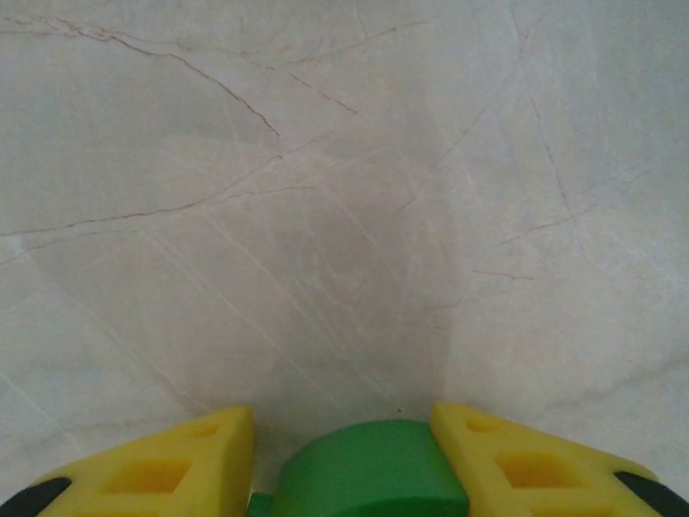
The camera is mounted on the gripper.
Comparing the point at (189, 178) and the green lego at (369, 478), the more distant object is the point at (189, 178).
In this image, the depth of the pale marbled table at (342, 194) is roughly 9.4 centimeters.
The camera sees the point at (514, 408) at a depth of 9.5 centimeters.
